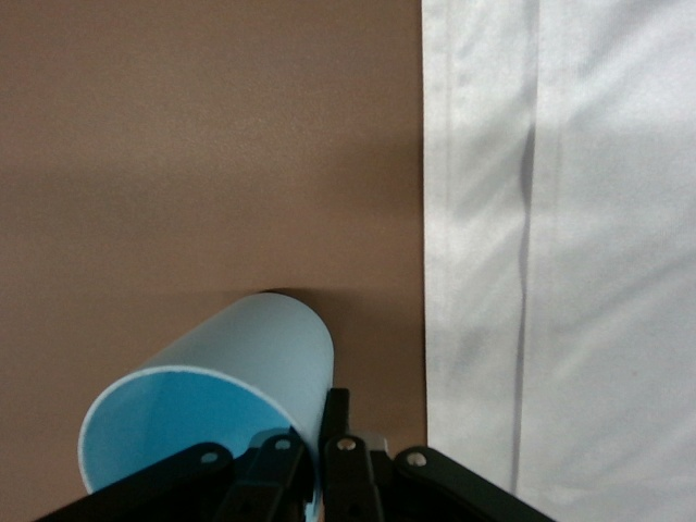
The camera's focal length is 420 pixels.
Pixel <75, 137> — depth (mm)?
About 185 mm.
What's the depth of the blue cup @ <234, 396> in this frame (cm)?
19.3 cm from the camera.
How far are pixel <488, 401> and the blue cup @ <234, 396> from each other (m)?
About 0.119 m, straight-line.
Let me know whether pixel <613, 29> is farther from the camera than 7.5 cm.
yep
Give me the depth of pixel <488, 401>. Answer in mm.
Maybe 200 mm.
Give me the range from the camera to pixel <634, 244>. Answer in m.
Close to 0.175 m.
